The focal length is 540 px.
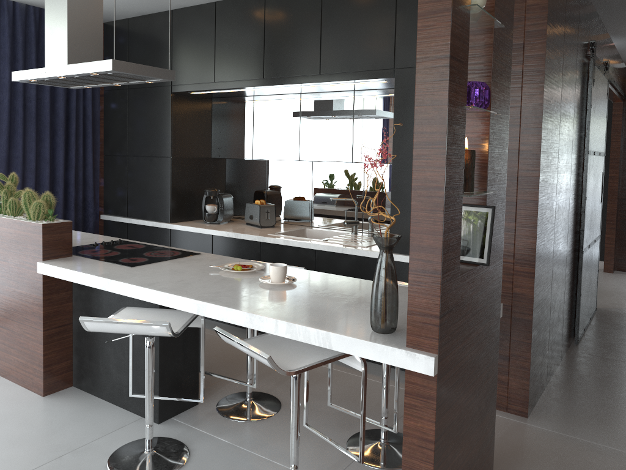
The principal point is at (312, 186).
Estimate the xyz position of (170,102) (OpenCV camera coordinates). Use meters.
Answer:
(-1.20, -0.71, 4.55)

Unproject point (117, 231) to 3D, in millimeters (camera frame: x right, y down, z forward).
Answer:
(-1811, 416, 5006)

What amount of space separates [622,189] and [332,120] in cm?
455

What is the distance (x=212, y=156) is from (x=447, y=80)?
3.57m

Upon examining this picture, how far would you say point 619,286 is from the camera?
600cm

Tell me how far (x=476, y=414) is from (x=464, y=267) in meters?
0.60

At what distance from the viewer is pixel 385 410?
252 cm

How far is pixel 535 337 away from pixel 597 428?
52cm

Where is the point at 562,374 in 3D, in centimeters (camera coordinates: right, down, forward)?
(161, 121, 348)

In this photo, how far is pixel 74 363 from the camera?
10.2 feet

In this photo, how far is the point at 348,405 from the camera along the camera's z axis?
9.77 feet

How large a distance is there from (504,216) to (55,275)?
2.24 meters

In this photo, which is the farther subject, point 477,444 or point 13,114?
point 13,114

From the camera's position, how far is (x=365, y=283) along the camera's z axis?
2.60 m

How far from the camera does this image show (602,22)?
455 cm

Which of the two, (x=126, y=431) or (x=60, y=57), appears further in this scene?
(x=60, y=57)

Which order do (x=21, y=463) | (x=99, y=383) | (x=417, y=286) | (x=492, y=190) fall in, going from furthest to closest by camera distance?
(x=99, y=383) → (x=21, y=463) → (x=492, y=190) → (x=417, y=286)

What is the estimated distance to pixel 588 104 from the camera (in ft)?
12.9

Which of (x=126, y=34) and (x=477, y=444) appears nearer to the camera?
(x=477, y=444)

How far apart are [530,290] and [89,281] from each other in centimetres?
226

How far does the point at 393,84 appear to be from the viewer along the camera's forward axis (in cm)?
372

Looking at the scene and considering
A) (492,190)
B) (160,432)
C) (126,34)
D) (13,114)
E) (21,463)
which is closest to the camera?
(492,190)

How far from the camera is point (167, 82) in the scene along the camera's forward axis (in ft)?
15.0
